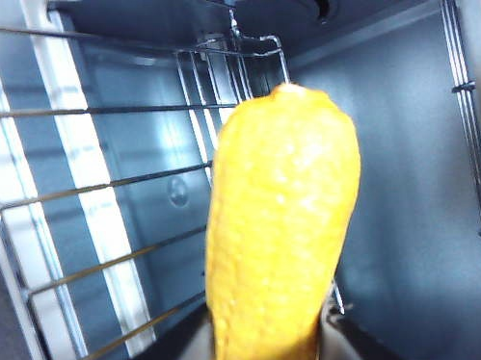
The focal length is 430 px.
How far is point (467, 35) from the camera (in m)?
0.134
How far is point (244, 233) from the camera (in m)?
0.102
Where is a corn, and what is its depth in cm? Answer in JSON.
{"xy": [286, 164], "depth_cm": 9.6}
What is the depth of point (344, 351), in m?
0.095
